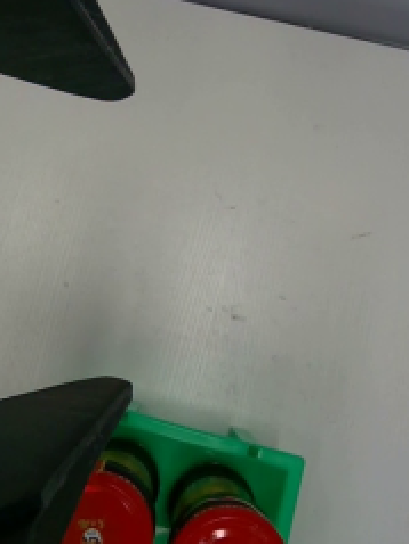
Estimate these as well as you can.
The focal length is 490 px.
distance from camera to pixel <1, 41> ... 4.2 inches.
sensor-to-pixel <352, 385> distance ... 16.4 inches.
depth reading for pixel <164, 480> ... 14.9 inches.
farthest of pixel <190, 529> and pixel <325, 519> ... Pixel <325, 519>.
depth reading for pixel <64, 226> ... 16.5 inches.
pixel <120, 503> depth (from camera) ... 10.2 inches.
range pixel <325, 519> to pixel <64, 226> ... 12.7 inches.
